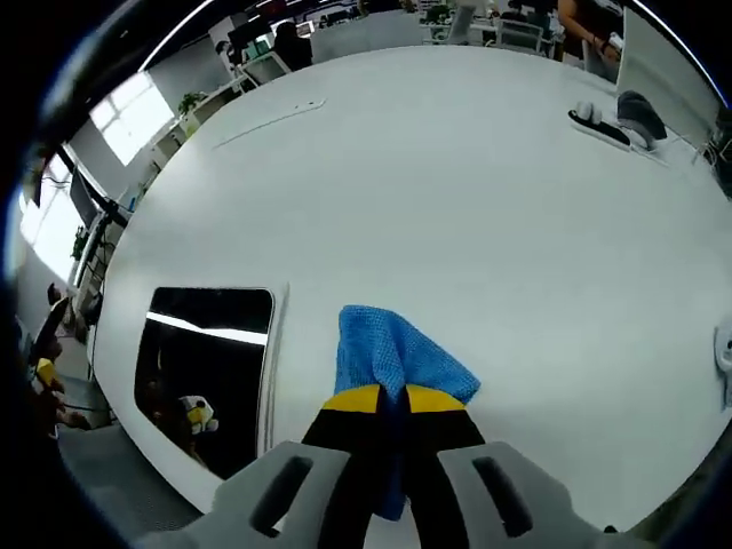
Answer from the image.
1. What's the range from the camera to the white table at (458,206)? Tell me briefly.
168 mm, roughly.
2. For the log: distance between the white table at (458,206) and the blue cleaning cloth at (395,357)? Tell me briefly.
Just about 120 mm.
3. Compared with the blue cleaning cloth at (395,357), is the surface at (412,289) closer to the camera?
no
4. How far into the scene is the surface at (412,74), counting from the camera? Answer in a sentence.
That's 354 mm.
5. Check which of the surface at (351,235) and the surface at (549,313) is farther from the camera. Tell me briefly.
The surface at (351,235), I'd say.
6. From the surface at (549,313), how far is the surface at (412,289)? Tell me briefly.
About 89 mm apart.
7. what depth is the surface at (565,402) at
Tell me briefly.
Close to 93 mm.
